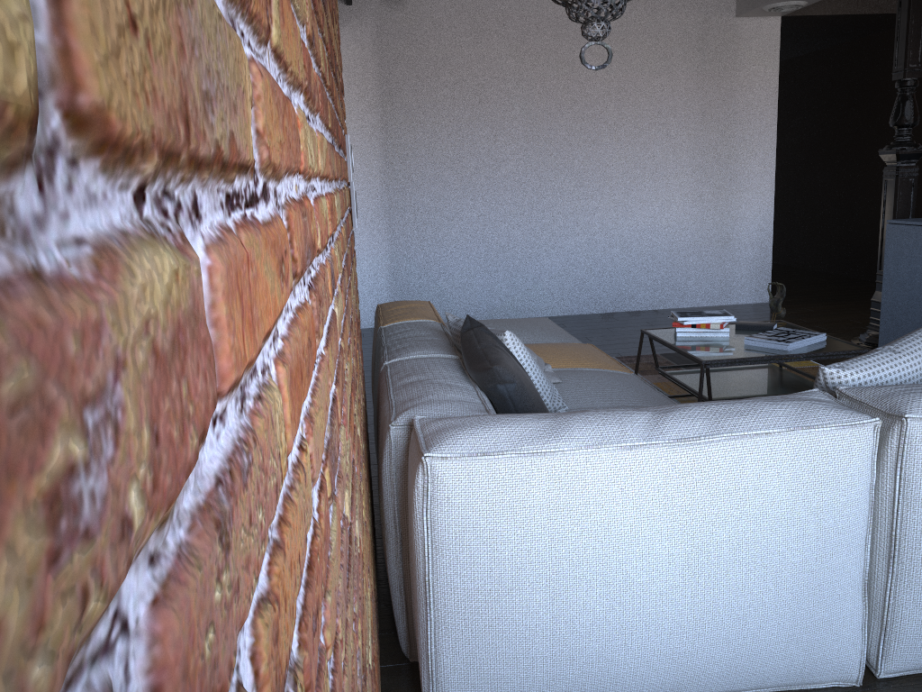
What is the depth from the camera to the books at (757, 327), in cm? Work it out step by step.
Edges: (731, 322), (779, 323)
Real span across the view ≈ 24.2 cm
Apparent span = √((779 - 731)² + (323 - 322)²) = 48 px
Focal length ≈ 800 px
Distance from the camera = focal length · real span / apparent span = 800 · 24.2 / 48 = 403.3 cm
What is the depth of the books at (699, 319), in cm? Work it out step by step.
Edges: (671, 317), (736, 320)
Real span across the view ≈ 31.9 cm
Apparent span = √((736 - 671)² + (320 - 317)²) = 65 px
Distance from the camera = focal length · real span / apparent span = 800 · 31.9 / 65 = 392.6 cm
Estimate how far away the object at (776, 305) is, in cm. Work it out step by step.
Edges: (776, 281), (776, 323)
Real span across the view ≈ 20.8 cm
Apparent span = 323 - 281 = 42 px
Distance from the camera = focal length · real span / apparent span = 800 · 20.8 / 42 = 396.2 cm
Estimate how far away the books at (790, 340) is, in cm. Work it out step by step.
Edges: (745, 337), (825, 340)
Real span across the view ≈ 36.6 cm
Apparent span = √((825 - 745)² + (340 - 337)²) = 80 px
Distance from the camera = focal length · real span / apparent span = 800 · 36.6 / 80 = 366.0 cm
